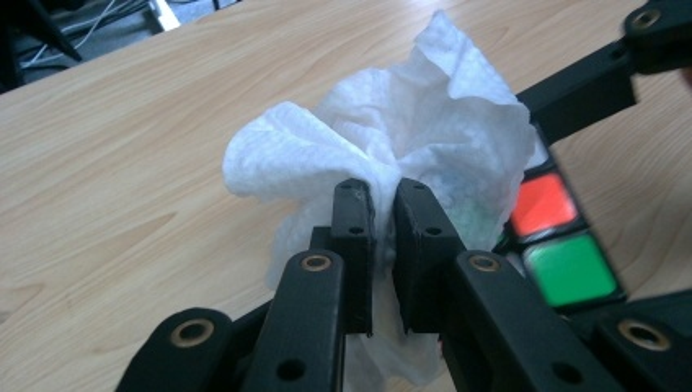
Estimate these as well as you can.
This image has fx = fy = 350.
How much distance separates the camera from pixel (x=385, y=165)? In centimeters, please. 9.0 centimeters, roughly.
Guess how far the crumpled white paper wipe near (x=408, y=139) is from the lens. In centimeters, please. 9.8 centimeters.
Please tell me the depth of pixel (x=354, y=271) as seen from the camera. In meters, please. The camera is 0.072 meters from pixel (x=354, y=271).
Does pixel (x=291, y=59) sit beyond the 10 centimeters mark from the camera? Yes
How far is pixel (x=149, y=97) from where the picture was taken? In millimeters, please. Maybe 261 millimeters.
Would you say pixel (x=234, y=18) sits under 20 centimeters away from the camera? No
